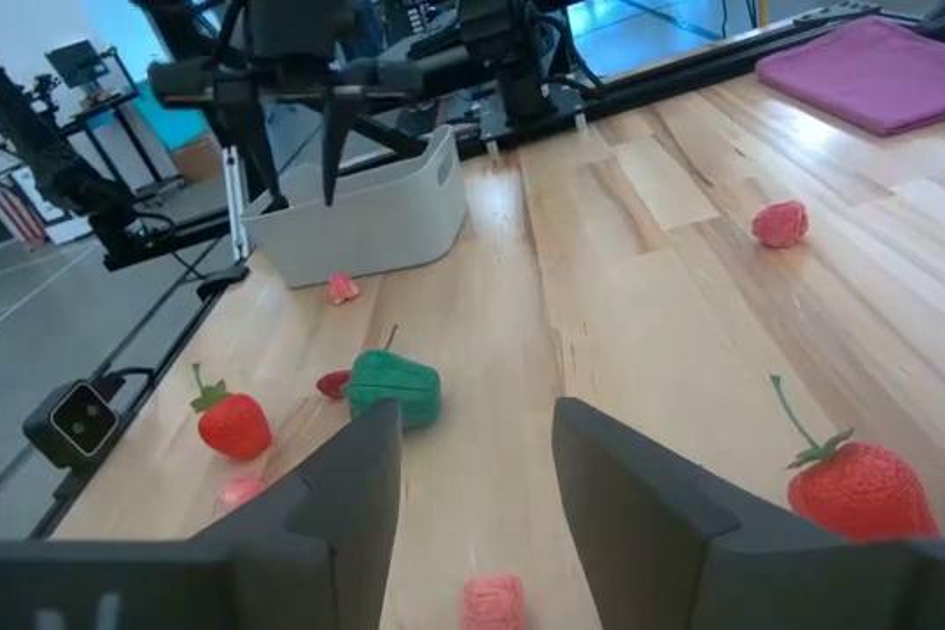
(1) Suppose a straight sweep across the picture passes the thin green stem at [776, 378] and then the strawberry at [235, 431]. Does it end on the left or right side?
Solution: Left
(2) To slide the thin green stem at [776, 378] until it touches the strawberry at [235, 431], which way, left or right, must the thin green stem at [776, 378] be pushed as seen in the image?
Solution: Left
